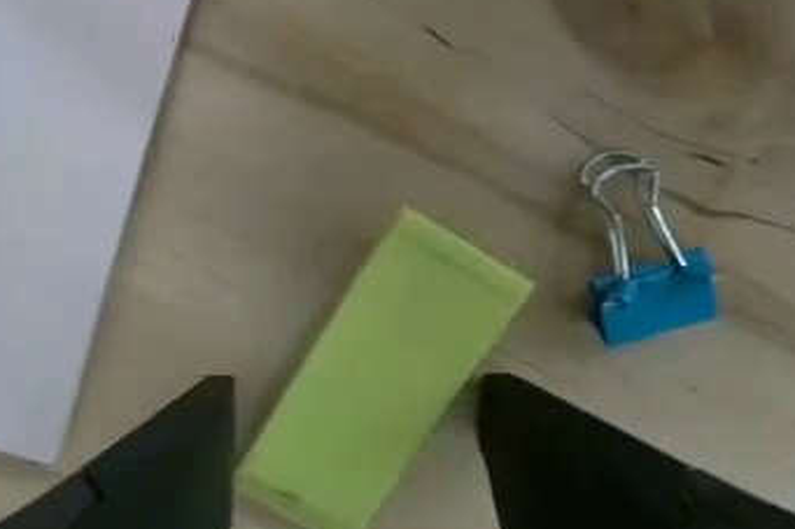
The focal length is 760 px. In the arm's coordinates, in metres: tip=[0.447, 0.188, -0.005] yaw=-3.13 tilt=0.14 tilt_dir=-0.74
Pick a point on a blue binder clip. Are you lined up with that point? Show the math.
Blue binder clip: at (656, 297)
Spot straight below the gripper: (374, 404)
Offset right in the picture ≈ 0.036 m
Offset up in the picture ≈ 0.019 m
Picture right, in the arm's axes = (cos(yaw), sin(yaw)) = (cos(-3.13), sin(-3.13)) = (-1.000, -0.012)
Picture up, in the arm's axes = (-sin(yaw), cos(yaw)) = (0.012, -1.000)
Move = offset right × picture right + offset up × picture up = 0.036 × (-1.000, -0.012) + 0.019 × (0.012, -1.000) = (-0.036, -0.019) m
New position = tip + move = (0.447, 0.188) + (-0.036, -0.019) = (0.411, 0.169) m
Distance to move = √((-0.036)² + (-0.019)²) = 0.041 m
Lined up (within 0.02 m)? 0.041 ≥ 0.02, so no
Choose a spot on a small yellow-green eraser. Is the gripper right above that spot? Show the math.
Small yellow-green eraser: at (434, 297)
Spot straight below the gripper: (374, 404)
Offset right in the picture ≈ 0.007 m
Offset up in the picture ≈ 0.018 m
Picture right, in the arm's axes = (cos(yaw), sin(yaw)) = (cos(-3.13), sin(-3.13)) = (-1.000, -0.012)
Picture up, in the arm's axes = (-sin(yaw), cos(yaw)) = (0.012, -1.000)
Move = offset right × picture right + offset up × picture up = 0.007 × (-1.000, -0.012) + 0.018 × (0.012, -1.000) = (-0.007, -0.018) m
New position = tip + move = (0.447, 0.188) + (-0.007, -0.018) = (0.440, 0.170) m
Distance to move = √((-0.007)² + (-0.018)²) = 0.019 m
Lined up (within 0.02 m)? 0.019 < 0.02, so yes
